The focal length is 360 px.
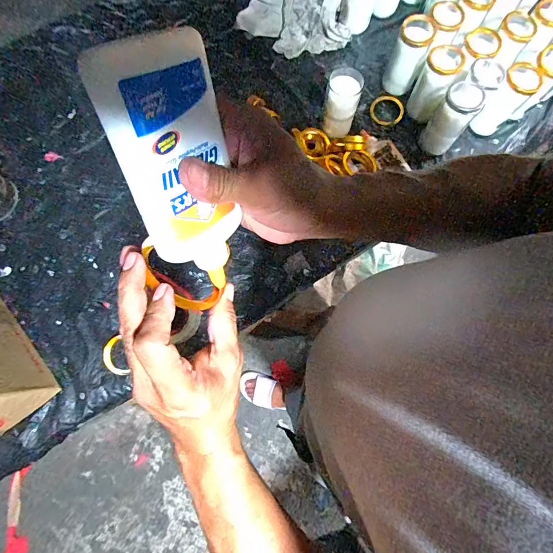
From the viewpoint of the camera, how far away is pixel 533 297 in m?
0.209

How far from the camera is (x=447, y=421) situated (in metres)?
0.195

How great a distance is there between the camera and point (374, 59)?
2.645ft

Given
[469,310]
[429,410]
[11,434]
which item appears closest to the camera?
[429,410]

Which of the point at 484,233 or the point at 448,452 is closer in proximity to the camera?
the point at 448,452

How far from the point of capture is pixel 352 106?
66.8 cm

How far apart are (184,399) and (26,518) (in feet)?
4.542

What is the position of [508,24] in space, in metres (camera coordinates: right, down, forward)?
(0.445, -0.483, 0.687)

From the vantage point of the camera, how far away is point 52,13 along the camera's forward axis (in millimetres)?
812

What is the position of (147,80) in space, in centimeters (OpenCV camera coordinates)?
(-6.7, -10.1, 18.5)

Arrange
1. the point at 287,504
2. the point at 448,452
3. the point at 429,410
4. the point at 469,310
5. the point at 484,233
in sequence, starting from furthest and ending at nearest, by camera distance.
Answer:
the point at 287,504, the point at 484,233, the point at 469,310, the point at 429,410, the point at 448,452

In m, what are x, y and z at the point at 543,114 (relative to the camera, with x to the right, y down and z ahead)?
(0.589, -0.358, 0.791)

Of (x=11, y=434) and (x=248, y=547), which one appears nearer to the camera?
(x=248, y=547)

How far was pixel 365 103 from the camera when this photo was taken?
793mm

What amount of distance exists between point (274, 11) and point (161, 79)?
2.560 feet

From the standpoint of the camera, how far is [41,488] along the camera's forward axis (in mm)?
1176

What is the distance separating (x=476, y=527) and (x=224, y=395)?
171 millimetres

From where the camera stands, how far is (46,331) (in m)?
0.665

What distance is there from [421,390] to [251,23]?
0.889 m

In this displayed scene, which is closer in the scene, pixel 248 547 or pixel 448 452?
pixel 448 452

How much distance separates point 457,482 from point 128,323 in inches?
8.25

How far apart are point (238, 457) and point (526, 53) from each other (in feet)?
3.021

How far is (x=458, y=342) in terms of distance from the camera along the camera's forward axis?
0.225 metres
